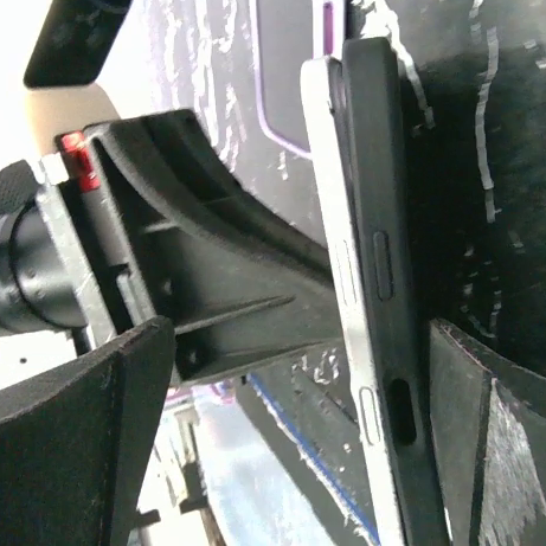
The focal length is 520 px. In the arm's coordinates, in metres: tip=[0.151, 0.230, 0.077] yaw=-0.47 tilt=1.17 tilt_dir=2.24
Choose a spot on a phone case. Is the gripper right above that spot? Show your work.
Phone case: pixel (376, 132)
Spot straight below the gripper: (464, 283)
Gap right in the image ≈ 0.008 m (measured parallel to the ground, though from here the point appears left of the landing spot)
Gap up in the image ≈ 0.056 m
Image right, in the arm's axes = (cos(yaw), sin(yaw)) = (cos(-0.47), sin(-0.47)) = (0.892, -0.453)
Image up, in the arm's axes = (-sin(yaw), cos(yaw)) = (0.453, 0.892)
Move = gap right * image right + gap up * image up = 0.008 * (0.892, -0.453) + 0.056 * (0.453, 0.892) = (0.033, 0.046) m
Goal = tip + move = (0.151, 0.230) + (0.033, 0.046) = (0.184, 0.276) m
Length of the move = sqrt(0.033^2 + 0.046^2) = 0.057 m
Lined up (within 0.02 m)? 0.057 >= 0.02, so no
